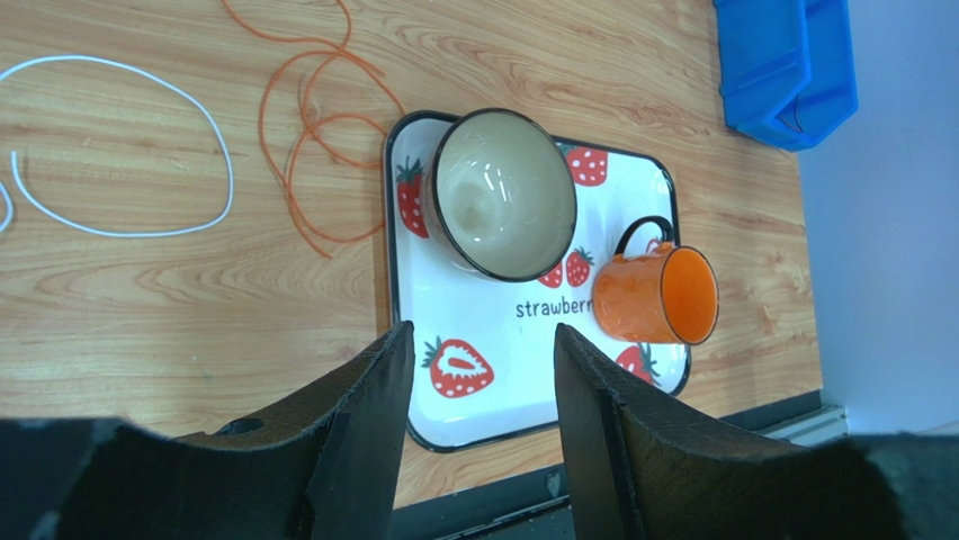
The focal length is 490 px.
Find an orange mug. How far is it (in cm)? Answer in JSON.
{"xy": [654, 287], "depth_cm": 41.9}
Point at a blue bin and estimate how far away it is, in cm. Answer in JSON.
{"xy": [787, 90], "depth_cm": 59.8}
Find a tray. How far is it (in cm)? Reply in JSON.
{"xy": [484, 321], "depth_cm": 41.2}
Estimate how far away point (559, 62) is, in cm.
50.1
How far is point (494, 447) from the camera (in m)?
0.41
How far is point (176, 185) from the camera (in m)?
0.30
